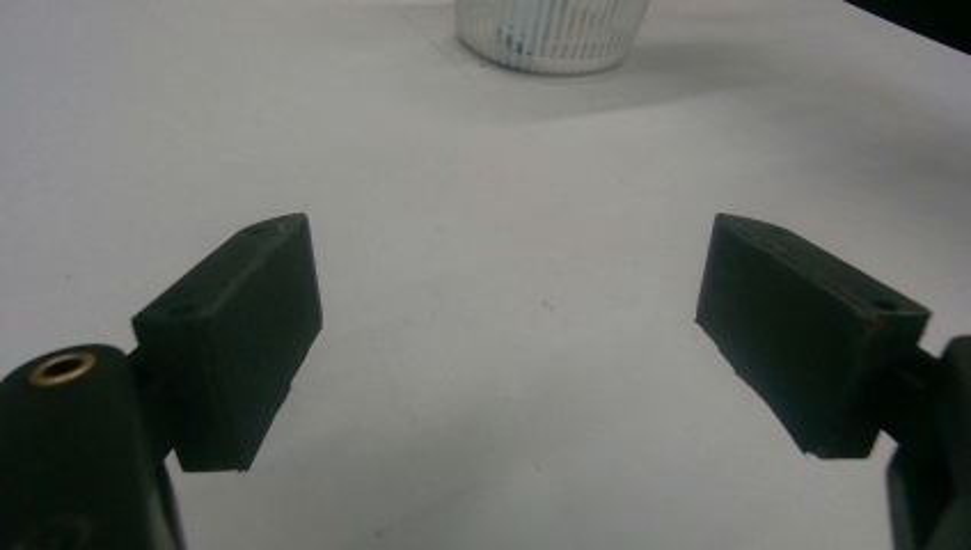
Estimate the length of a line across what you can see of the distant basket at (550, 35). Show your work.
Physical span ≈ 11.8 cm
Edges: (456, 37), (635, 37)
Span in pixels = 635 - 456 = 179 px
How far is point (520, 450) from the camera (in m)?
0.146
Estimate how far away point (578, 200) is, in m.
0.233
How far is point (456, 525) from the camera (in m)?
0.129
